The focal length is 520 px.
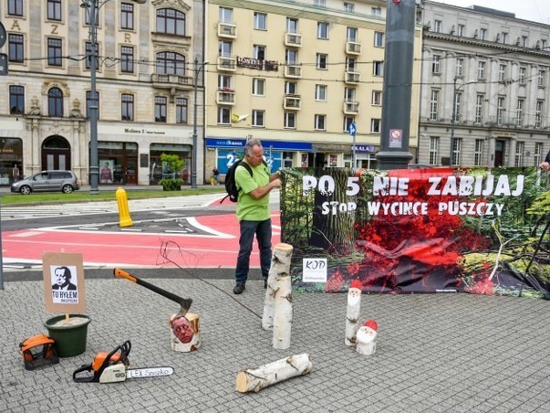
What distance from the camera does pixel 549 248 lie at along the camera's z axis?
21.6 ft

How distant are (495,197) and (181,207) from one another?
14.3m

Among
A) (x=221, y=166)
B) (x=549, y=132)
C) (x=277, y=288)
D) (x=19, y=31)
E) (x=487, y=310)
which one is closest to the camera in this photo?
(x=277, y=288)

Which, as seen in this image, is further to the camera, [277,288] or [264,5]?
[264,5]

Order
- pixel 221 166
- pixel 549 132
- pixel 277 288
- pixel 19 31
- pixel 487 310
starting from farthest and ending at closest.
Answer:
pixel 549 132 → pixel 221 166 → pixel 19 31 → pixel 487 310 → pixel 277 288

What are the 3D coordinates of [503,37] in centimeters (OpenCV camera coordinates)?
(2706, -2007, 6138)

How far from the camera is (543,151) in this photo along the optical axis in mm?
64972

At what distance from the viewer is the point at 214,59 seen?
147 feet

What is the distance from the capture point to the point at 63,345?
14.2ft

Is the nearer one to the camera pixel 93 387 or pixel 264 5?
pixel 93 387

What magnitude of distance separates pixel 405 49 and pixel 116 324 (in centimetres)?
567

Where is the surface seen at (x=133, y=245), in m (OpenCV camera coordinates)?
(-2.86, 0.79, 10.44)

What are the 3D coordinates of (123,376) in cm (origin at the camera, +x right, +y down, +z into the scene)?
(-114, 128, 388)

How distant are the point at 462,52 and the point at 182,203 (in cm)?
4773

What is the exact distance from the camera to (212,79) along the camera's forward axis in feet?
148

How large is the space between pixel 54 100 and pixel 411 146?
3538 centimetres

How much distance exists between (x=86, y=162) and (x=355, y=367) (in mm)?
40029

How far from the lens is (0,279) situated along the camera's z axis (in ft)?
21.3

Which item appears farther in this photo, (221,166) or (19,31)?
(221,166)

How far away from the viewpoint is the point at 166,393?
3.71m

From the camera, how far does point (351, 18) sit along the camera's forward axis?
5013 centimetres

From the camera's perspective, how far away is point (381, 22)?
5093 cm

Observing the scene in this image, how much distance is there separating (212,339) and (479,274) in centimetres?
371
